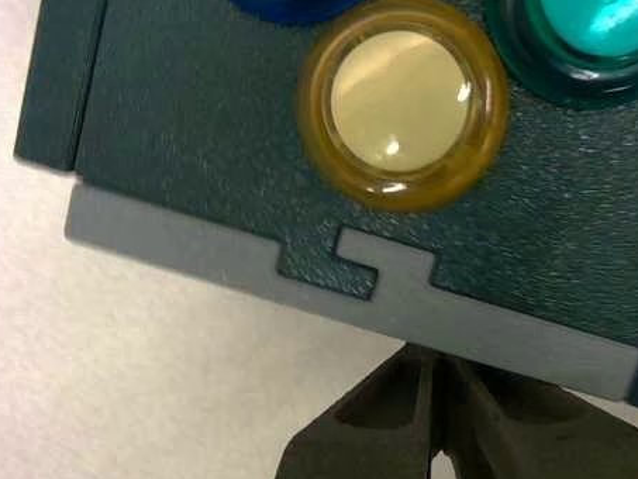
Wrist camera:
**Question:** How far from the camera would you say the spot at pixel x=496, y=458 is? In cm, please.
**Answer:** Around 8.4 cm.

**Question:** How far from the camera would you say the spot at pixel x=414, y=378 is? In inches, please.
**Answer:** Around 4.2 in.

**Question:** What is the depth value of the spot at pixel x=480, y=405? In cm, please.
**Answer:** Around 9.4 cm.

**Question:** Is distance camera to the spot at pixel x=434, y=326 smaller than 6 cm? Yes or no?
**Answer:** No.

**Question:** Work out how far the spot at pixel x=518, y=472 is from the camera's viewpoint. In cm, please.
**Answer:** Around 7.4 cm.

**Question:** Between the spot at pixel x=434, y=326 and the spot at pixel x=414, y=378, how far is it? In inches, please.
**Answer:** Around 0.4 in.

